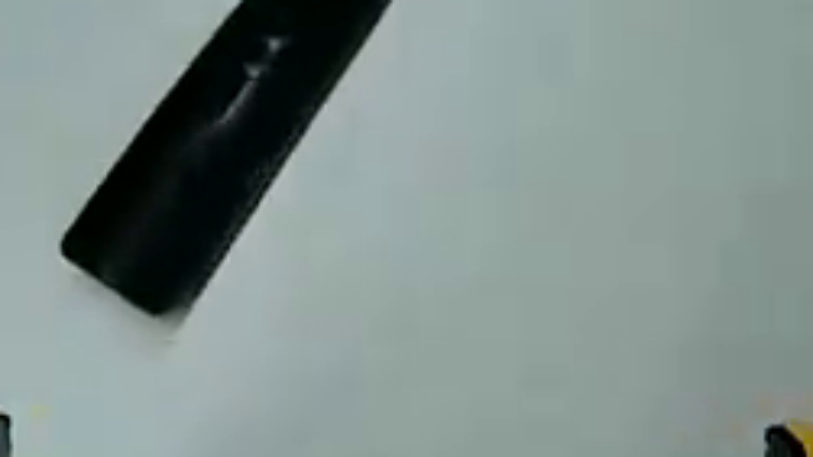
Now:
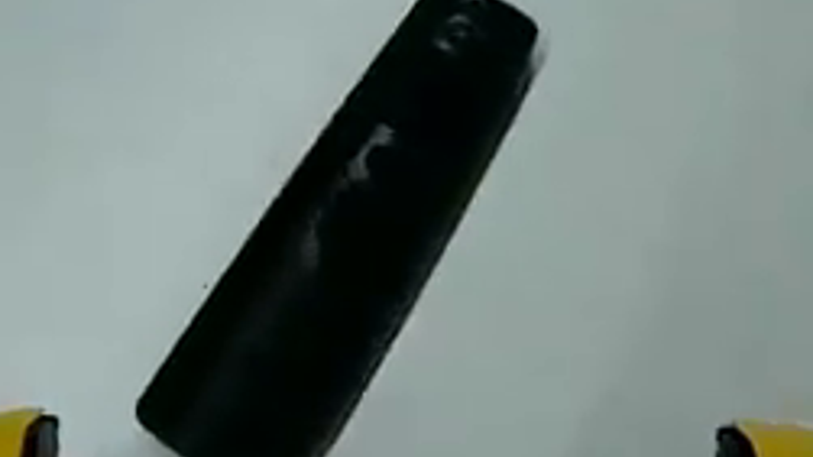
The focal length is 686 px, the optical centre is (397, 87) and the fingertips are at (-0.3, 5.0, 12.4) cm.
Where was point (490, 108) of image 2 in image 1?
[365, 18]
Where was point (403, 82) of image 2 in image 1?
[291, 3]
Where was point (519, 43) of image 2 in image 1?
out of view
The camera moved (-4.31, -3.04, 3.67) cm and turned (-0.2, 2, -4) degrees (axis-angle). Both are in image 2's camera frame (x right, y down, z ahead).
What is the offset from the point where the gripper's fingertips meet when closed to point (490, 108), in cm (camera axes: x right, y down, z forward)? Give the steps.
In image 1: (365, 18)
Lens distortion: small
With the camera's turn undone = (365, 18) rotated by (0.2, -2, 4) degrees = (346, 13)
Disparity in x = 346 - 490 = -144 px
Pixels from centre = 346 - 397 = -51 px
Depth = (focal length × move right - pixels from centre × move ahead) / disparity = (686 × (-4.31) - (-51) × 3.67) / (-144) = (-2956.66 - (-187.17)) / (-144) = -2769.49 / (-144) = 19.2 cm
Right of the camera = (x - centre x) × depth / focal length = (490 - 397) × 19.2 / 686 = 2.6 cm
Down from the camera = (y - centre y) × depth / focal length = (108 - 87) × 19.2 / 686 = 0.6 cm
Offset = (right, down, depth) - fingertips = (2.6, 0.6, 19.2) - (-0.3, 5.0, 12.4) = (2.9, -4.4, 6.8) cm
Between the fingers? no
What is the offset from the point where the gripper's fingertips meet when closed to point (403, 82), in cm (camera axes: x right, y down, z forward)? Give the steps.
In image 1: (291, 3)
Lens distortion: small
With the camera's turn undone = (291, 3) rotated by (0.2, -2, 4) degrees = (273, -8)
Disparity in x = 273 - 403 = -130 px
Pixels from centre = 273 - 397 = -124 px
Depth = (focal length × move right - pixels from centre × move ahead) / disparity = (686 × (-4.31) - (-124) × 3.67) / (-130) = (-2956.66 - (-455.08)) / (-130) = -2501.58 / (-130) = 19.2 cm
Right of the camera = (x - centre x) × depth / focal length = (403 - 397) × 19.2 / 686 = 0.2 cm
Down from the camera = (y - centre y) × depth / focal length = (82 - 87) × 19.2 / 686 = -0.1 cm
Offset = (right, down, depth) - fingertips = (0.2, -0.1, 19.2) - (-0.3, 5.0, 12.4) = (0.5, -5.1, 6.8) cm
Between the fingers? no
